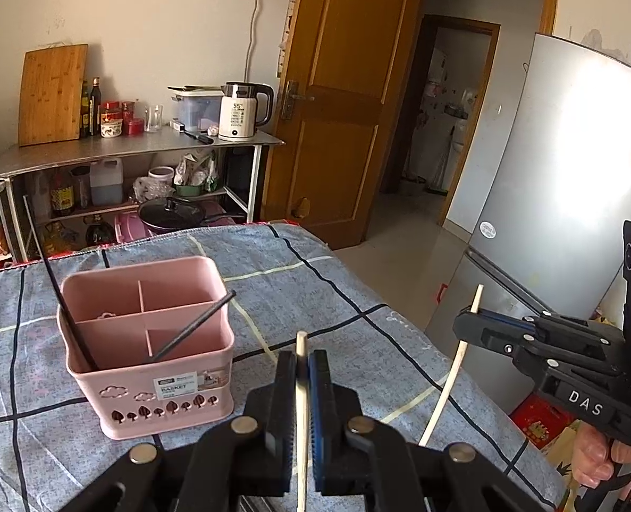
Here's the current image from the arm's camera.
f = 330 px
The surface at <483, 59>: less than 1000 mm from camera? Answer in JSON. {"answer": false}
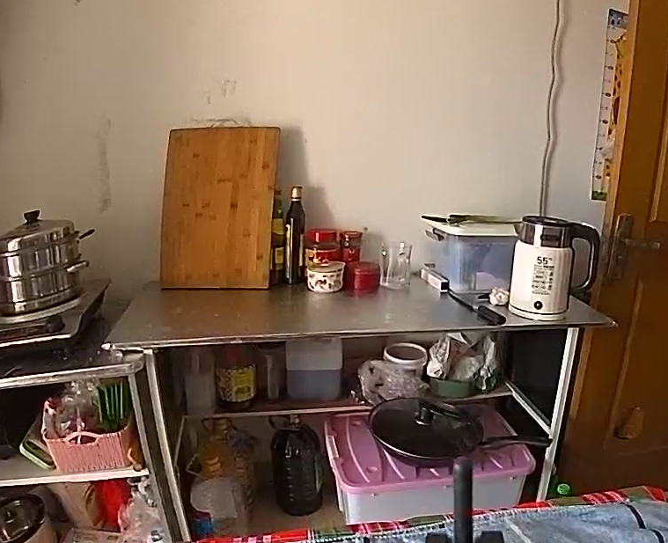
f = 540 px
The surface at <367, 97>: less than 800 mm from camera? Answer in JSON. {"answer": false}
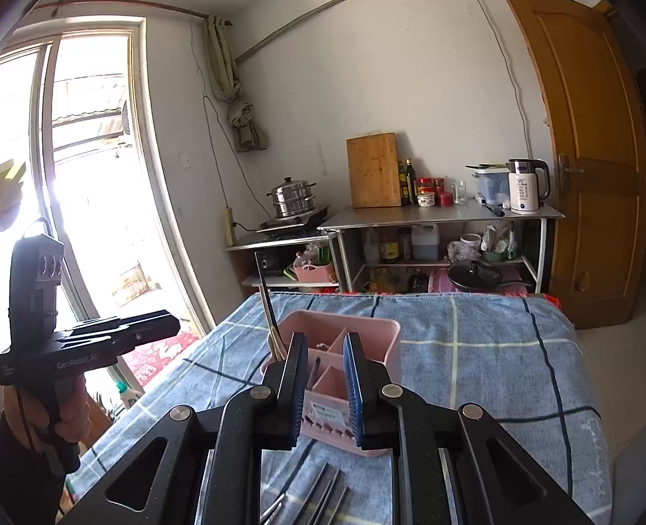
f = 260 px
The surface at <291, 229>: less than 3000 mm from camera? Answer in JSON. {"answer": true}
